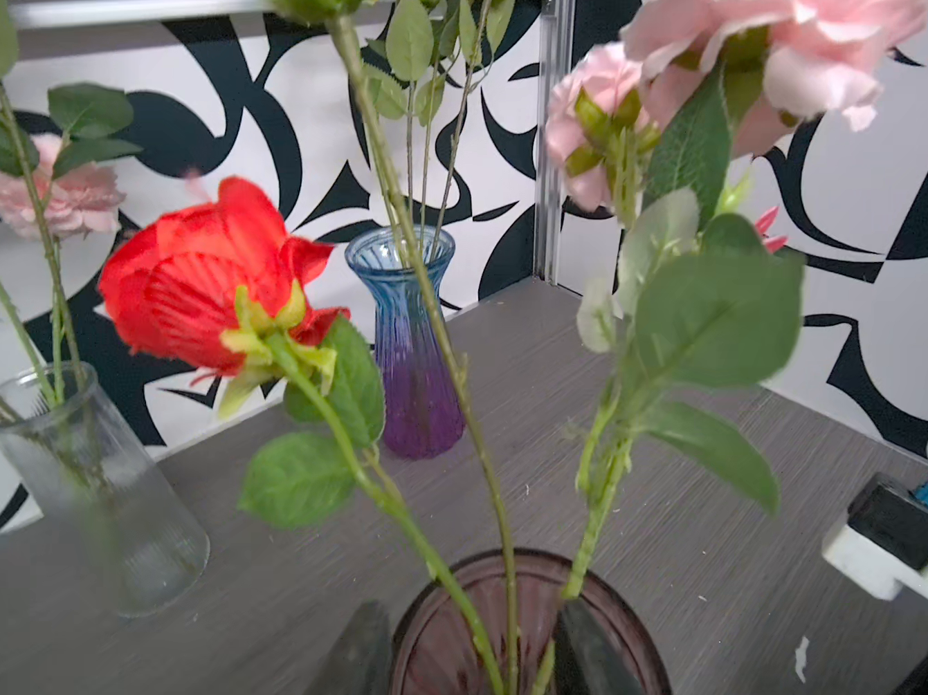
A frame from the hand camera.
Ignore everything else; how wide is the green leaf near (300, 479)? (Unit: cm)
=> 4.0 cm
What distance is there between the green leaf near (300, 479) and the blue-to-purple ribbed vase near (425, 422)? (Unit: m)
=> 0.321 m
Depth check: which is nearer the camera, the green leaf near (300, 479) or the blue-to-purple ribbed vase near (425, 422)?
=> the green leaf
